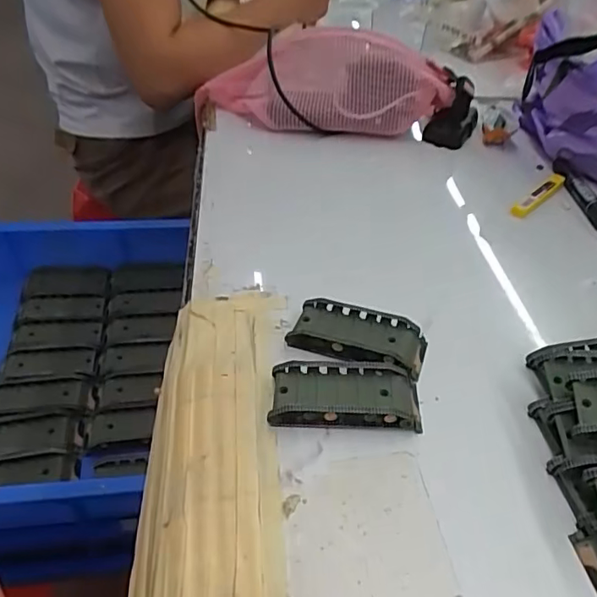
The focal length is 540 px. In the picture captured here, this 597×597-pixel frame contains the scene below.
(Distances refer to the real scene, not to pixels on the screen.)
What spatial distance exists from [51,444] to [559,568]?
0.443 metres

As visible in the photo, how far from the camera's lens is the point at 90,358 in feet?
1.978

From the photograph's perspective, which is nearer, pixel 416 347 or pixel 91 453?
pixel 416 347

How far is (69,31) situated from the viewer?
0.867m

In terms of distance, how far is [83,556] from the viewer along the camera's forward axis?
0.499 metres

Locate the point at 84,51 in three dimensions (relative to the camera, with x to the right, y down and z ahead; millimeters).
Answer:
(-312, -362, 864)

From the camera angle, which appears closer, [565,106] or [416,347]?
[416,347]

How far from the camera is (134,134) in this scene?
97.2 centimetres

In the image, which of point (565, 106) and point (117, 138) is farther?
point (117, 138)

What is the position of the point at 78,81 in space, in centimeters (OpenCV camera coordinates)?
(-34.9, -34.4, 93.3)

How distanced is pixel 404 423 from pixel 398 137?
0.445 m

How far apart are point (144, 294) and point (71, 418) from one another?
0.182 meters

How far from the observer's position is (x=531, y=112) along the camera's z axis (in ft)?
2.128

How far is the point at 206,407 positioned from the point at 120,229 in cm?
39.8

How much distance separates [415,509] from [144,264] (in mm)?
511

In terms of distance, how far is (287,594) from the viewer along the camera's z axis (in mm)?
262

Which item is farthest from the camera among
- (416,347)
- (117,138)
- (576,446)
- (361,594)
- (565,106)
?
(117,138)

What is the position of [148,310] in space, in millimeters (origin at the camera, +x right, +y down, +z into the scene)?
(-173, 16, 648)

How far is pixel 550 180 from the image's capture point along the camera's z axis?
23.57 inches

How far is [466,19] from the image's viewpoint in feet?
3.113

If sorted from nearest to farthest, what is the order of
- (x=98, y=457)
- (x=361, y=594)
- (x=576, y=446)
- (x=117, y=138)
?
1. (x=361, y=594)
2. (x=576, y=446)
3. (x=98, y=457)
4. (x=117, y=138)

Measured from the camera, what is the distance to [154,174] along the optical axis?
97.8 cm

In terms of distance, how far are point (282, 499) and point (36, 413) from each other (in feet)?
1.114
